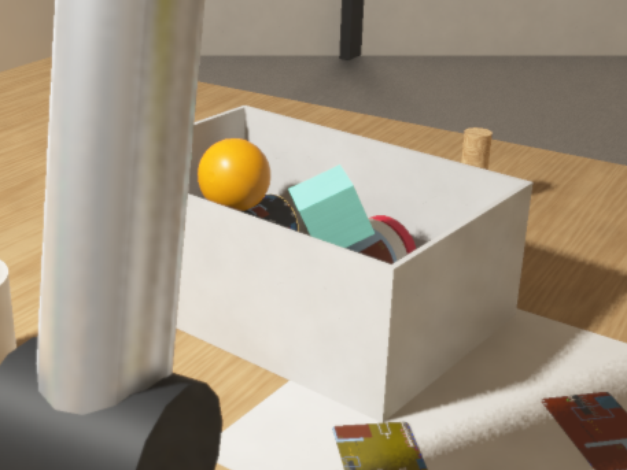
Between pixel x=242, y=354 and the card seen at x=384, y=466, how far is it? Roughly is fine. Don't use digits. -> Six inches.
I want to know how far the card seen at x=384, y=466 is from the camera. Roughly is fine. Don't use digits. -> Twenty-six inches.
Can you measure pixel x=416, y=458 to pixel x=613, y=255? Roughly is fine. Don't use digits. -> Fifteen inches.
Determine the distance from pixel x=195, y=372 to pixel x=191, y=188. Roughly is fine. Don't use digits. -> Nine inches.
